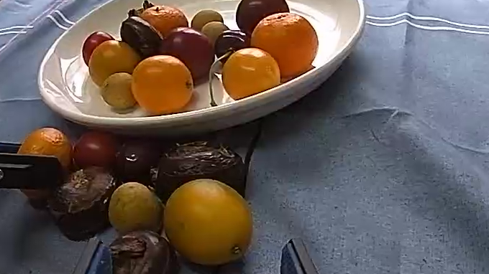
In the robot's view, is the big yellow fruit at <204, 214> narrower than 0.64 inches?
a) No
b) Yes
a
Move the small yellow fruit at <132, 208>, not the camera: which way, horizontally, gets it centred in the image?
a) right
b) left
a
